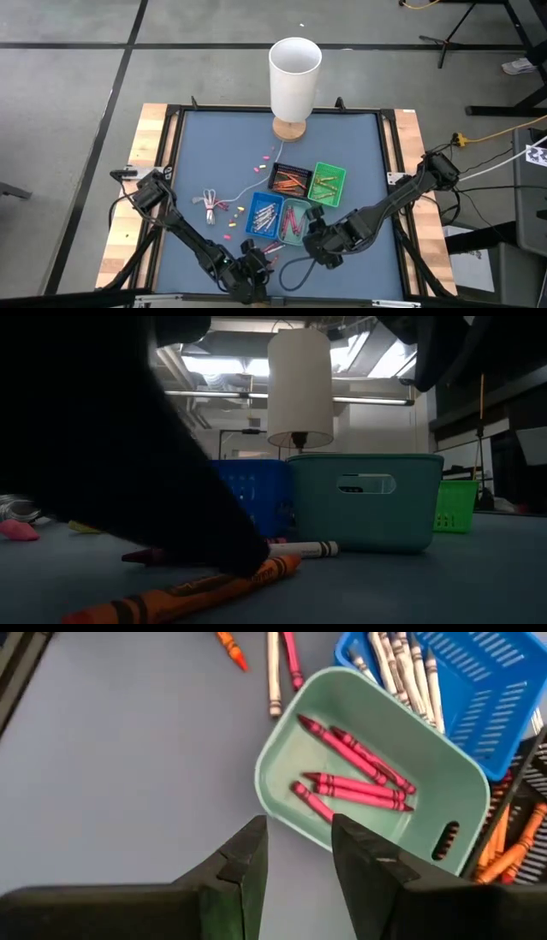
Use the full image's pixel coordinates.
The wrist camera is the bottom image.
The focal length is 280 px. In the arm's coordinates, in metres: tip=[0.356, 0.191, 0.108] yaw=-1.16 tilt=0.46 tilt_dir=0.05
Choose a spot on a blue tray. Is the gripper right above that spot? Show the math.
Blue tray: pixel (478, 726)
Where the gripper would land: (262, 819)
Offset right in the picture: about 0.179 m
Offset up in the picture: about 0.078 m
Picture right, in the arm's axes = (cos(yaw), sin(yaw)) = (cos(-1.16), sin(-1.16)) = (0.399, -0.917)
Picture up, in the arm's axes = (-sin(yaw), cos(yaw)) = (0.917, 0.399)
Move = offset right * picture right + offset up * picture up = 0.179 * (0.399, -0.917) + 0.078 * (0.917, 0.399) = (0.143, -0.133) m
Target = tip + move = (0.356, 0.191) + (0.143, -0.133) = (0.499, 0.058) m
Length of the move = sqrt(0.143^2 + (-0.133)^2) = 0.195 m
Lined up (within 0.02 m)? 0.195 >= 0.02, so no
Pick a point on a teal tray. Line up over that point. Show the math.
Teal tray: pixel (282, 760)
Where the gripper would land: (262, 819)
Offset right in the picture: about 0.014 m
Offset up in the picture: about 0.046 m
Picture right, in the arm's axes = (cos(yaw), sin(yaw)) = (cos(-1.16), sin(-1.16)) = (0.399, -0.917)
Picture up, in the arm's axes = (-sin(yaw), cos(yaw)) = (0.917, 0.399)
Move = offset right * picture right + offset up * picture up = 0.014 * (0.399, -0.917) + 0.046 * (0.917, 0.399) = (0.048, 0.006) m
Target = tip + move = (0.356, 0.191) + (0.048, 0.006) = (0.404, 0.197) m
Length of the move = sqrt(0.048^2 + 0.006^2) = 0.048 m
Lined up to begin with (within 0.02 m)? 0.048 >= 0.02, so no
